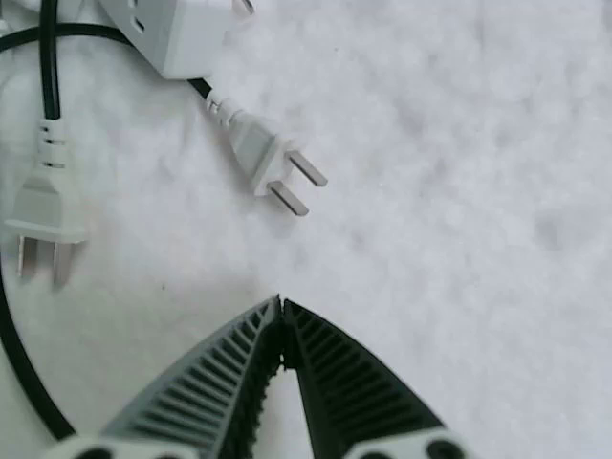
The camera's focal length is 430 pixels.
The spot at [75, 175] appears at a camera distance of 14.3 centimeters.
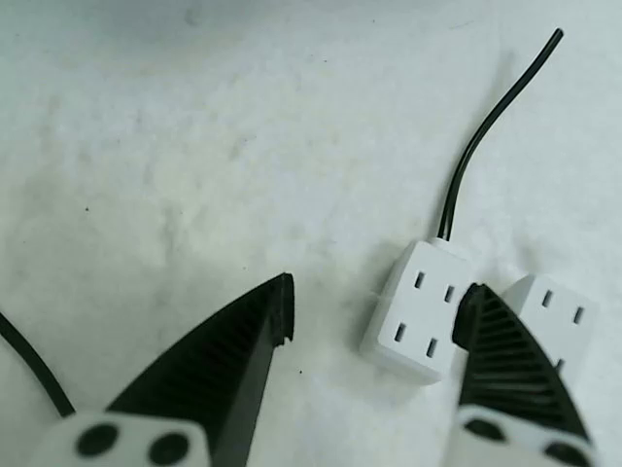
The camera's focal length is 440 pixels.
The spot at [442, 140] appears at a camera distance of 20.8 centimeters.
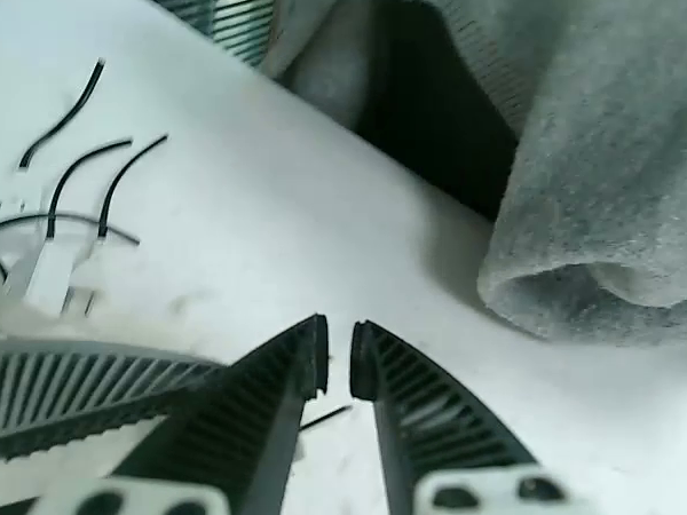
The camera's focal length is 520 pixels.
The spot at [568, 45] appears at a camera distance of 27.6 centimeters.
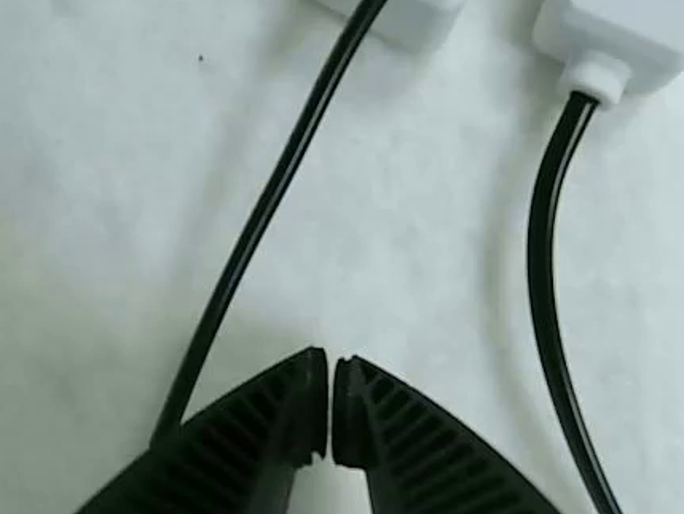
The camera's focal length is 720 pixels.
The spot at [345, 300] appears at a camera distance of 13.8 centimeters.
